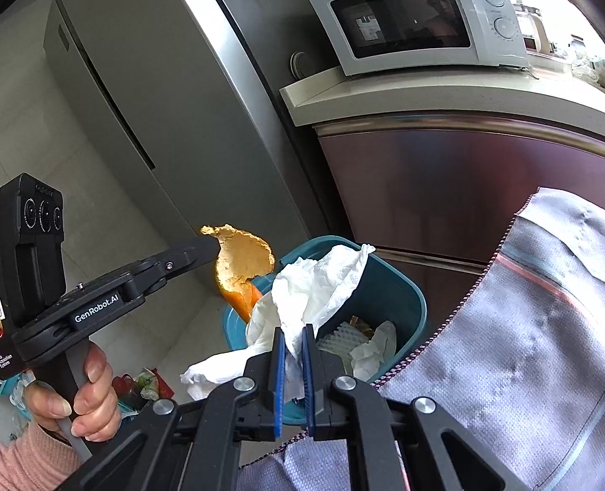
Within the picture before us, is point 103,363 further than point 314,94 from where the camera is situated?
No

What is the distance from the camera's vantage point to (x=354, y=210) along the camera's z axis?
0.581 metres

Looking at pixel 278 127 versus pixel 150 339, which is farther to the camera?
pixel 150 339

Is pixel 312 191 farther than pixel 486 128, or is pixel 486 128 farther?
pixel 312 191

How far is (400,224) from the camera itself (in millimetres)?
532

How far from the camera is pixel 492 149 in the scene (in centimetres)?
30.5

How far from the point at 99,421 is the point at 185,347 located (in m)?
1.277

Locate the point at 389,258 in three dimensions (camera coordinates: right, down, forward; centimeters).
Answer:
(20.8, 2.8, 59.3)

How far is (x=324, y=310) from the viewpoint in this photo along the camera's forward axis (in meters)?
0.124

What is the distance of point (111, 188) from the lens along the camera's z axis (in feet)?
3.159

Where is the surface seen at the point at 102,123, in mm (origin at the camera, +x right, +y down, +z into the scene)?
(-721, -477, 660)

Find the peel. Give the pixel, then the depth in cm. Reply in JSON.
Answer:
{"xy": [242, 261], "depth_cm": 19.6}

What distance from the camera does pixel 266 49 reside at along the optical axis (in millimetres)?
409

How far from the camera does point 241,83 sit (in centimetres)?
38.2

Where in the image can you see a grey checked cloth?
(520, 337)

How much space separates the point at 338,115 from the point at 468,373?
0.432 metres

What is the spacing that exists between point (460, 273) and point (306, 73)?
1.808 feet

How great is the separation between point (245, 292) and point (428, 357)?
0.143m

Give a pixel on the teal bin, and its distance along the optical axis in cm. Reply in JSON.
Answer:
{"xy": [410, 291], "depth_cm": 23.5}

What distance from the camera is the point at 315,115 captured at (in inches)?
17.38

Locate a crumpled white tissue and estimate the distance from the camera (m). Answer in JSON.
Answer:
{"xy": [314, 282], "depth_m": 0.132}
